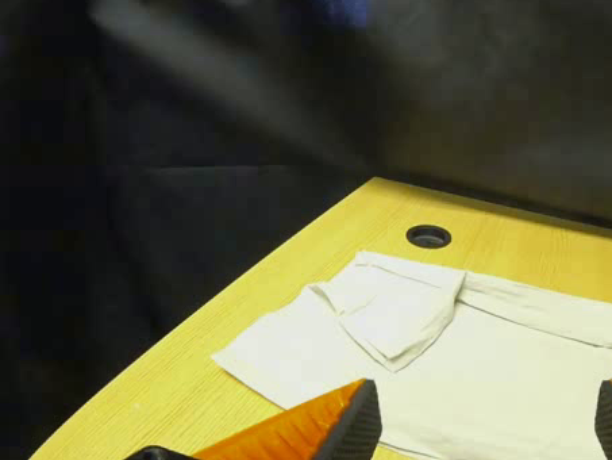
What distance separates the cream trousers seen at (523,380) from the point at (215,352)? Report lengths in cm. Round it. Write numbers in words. twenty-six centimetres
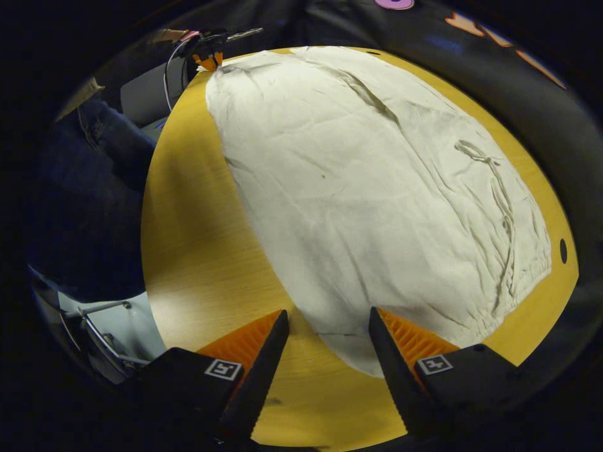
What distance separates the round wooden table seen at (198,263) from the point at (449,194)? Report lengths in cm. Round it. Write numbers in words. twenty-eight centimetres
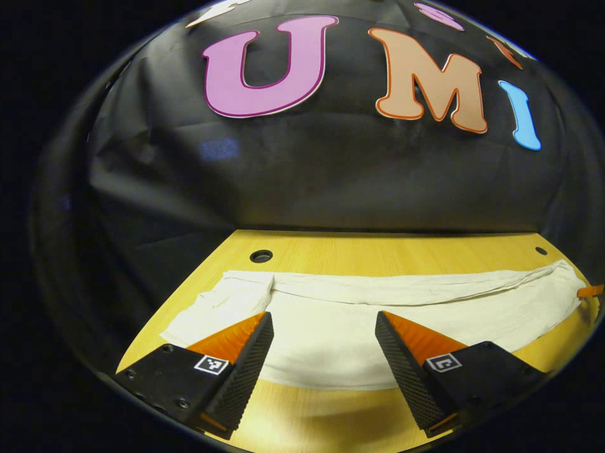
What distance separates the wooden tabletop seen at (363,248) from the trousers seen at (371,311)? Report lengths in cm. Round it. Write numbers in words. twenty-two centimetres
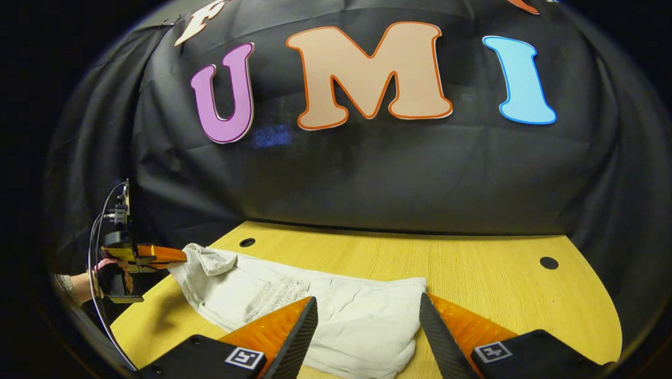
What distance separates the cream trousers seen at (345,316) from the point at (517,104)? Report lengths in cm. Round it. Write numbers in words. sixty-five centimetres
